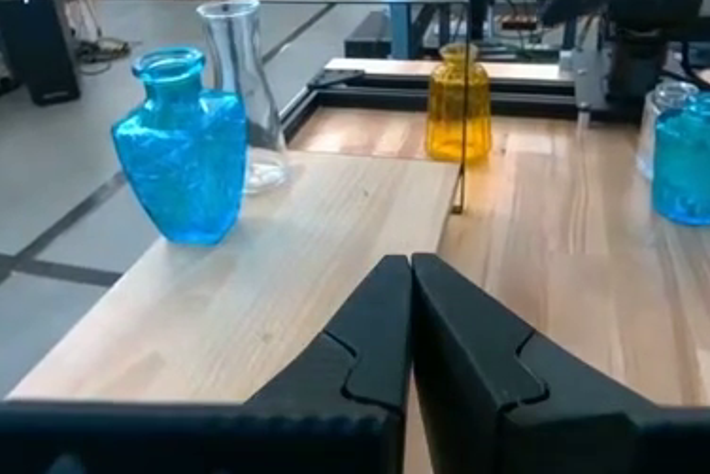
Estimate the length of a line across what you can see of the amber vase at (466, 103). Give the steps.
Actual size ≈ 5.6 cm
Endpoints: (429, 103), (488, 103)
Apparent size = 488 − 429 = 59 px
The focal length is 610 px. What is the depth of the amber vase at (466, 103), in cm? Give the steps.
Distance from the camera = focal length × actual size / apparent size = 610 × 5.6 / 59 = 57.9 cm
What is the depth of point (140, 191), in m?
0.406
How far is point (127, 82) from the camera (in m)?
3.467
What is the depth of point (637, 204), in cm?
52.5
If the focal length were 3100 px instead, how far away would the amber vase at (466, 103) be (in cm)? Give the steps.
Distance from the camera = focal length × actual size / apparent size = 3100 × 5.6 / 59 = 294.2 cm
